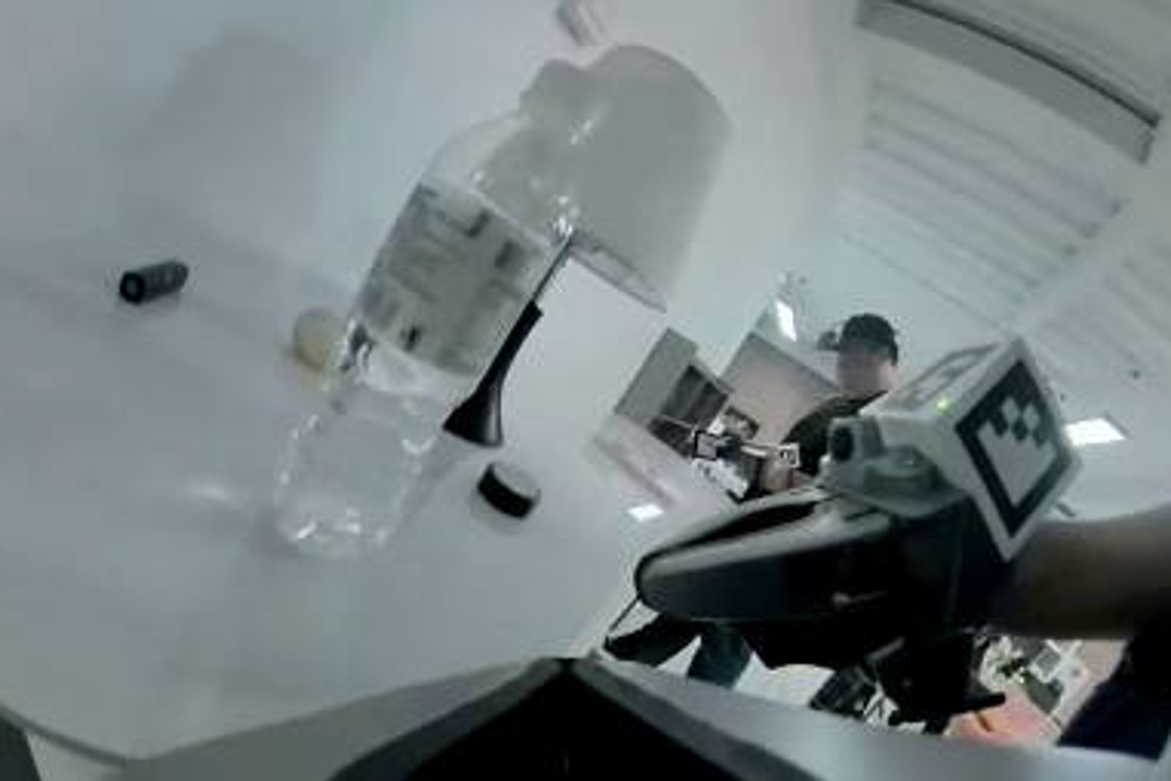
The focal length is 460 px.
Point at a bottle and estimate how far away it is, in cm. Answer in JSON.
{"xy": [477, 241], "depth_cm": 15.4}
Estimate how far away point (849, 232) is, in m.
2.848
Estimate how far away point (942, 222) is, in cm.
208.7
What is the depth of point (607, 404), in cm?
152.0
